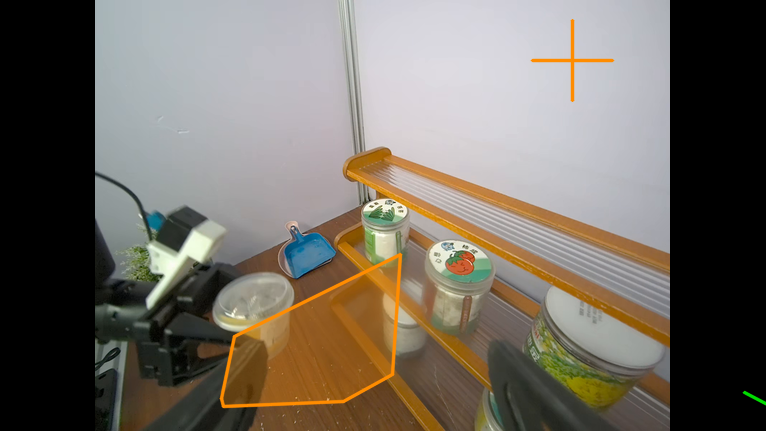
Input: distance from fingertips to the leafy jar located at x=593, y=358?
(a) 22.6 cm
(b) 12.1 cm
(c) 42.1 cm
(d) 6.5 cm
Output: a
